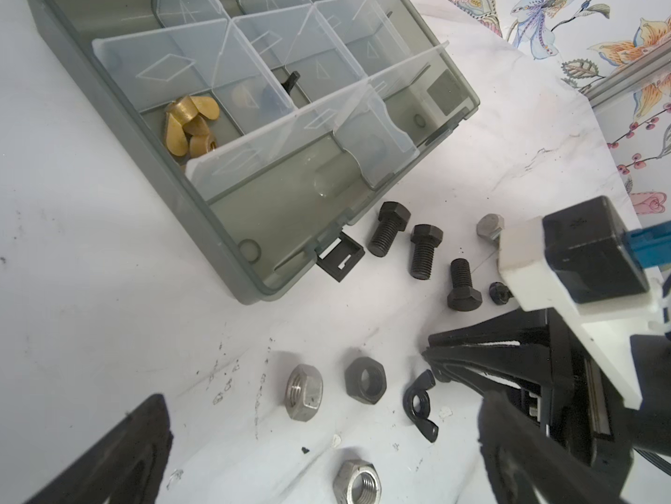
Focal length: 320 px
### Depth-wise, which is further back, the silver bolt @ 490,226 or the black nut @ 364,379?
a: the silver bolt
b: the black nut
a

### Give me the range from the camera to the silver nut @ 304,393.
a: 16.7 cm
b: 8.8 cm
a

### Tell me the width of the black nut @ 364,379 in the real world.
2.8 cm

